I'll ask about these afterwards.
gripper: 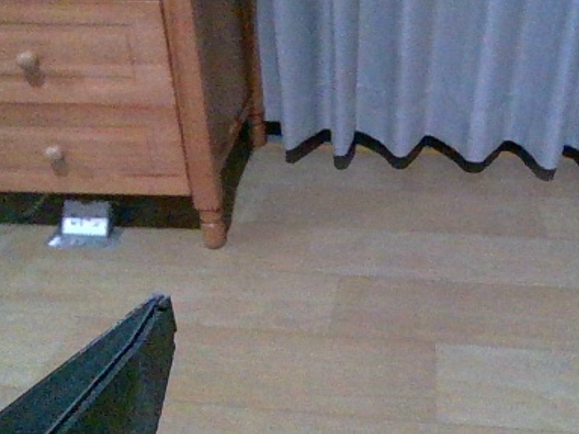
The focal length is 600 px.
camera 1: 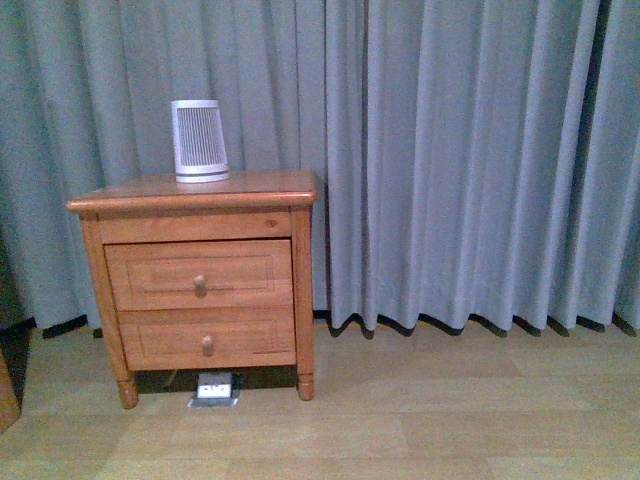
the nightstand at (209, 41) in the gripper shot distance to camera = 862 millimeters
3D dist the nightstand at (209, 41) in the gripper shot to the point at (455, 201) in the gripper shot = 525 millimeters
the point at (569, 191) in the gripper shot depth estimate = 1094 millimeters
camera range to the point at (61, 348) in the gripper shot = 873 millimeters
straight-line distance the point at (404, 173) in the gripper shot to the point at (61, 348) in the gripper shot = 673 millimeters
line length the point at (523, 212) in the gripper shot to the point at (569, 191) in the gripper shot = 128 millimeters
